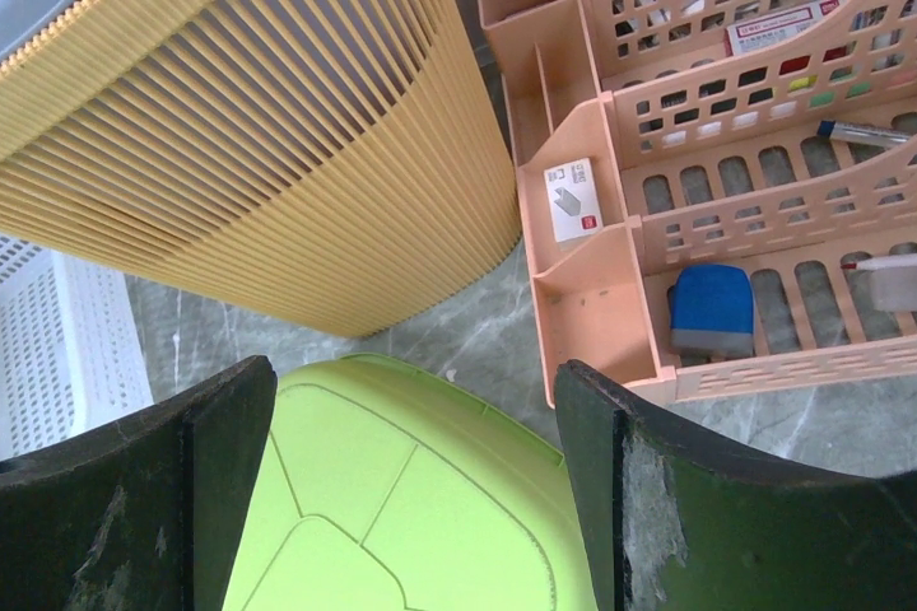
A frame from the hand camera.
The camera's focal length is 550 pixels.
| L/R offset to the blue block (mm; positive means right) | 165 |
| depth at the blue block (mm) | 315 |
